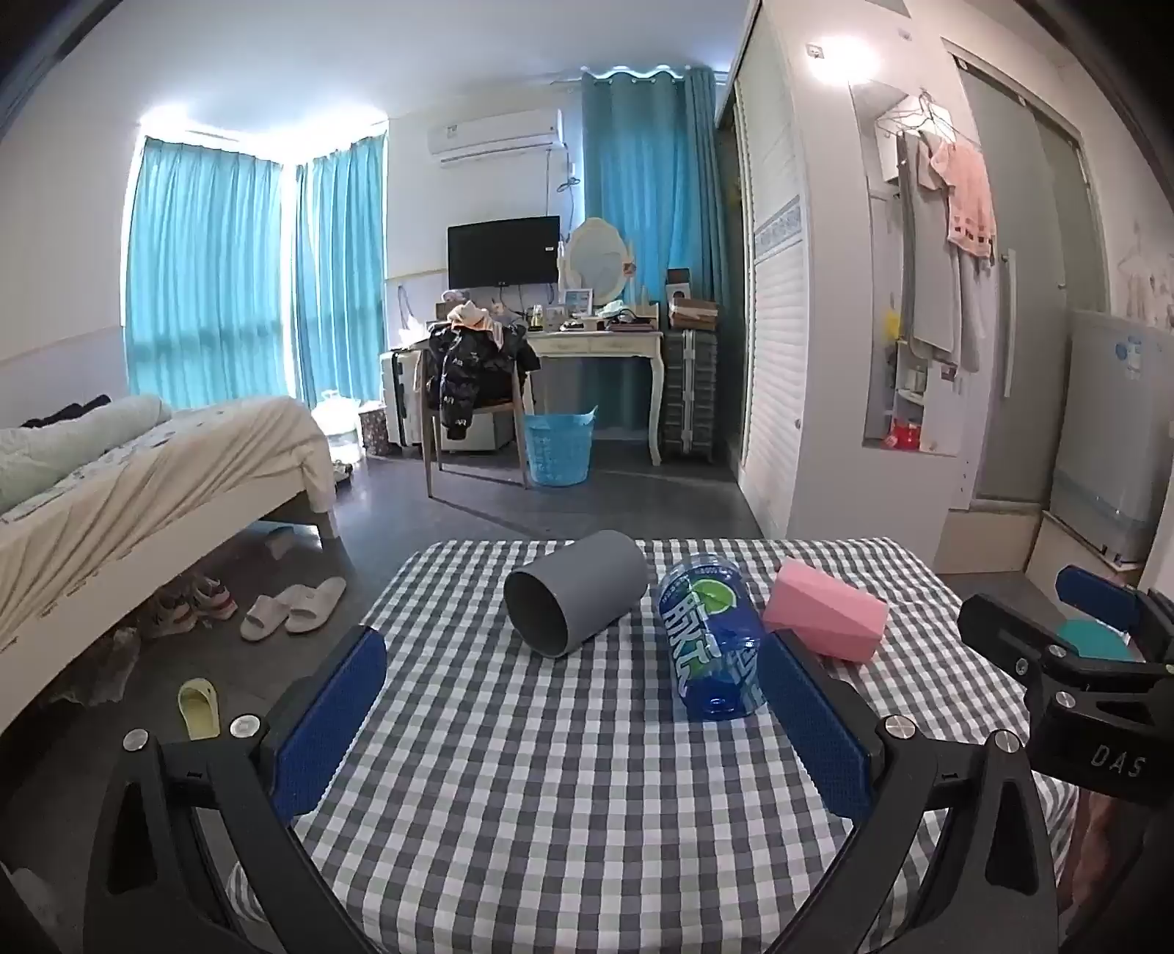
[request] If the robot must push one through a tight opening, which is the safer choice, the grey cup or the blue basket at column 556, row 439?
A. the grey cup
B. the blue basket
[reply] A.
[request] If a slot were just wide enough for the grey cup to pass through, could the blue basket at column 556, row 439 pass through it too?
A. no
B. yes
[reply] A.
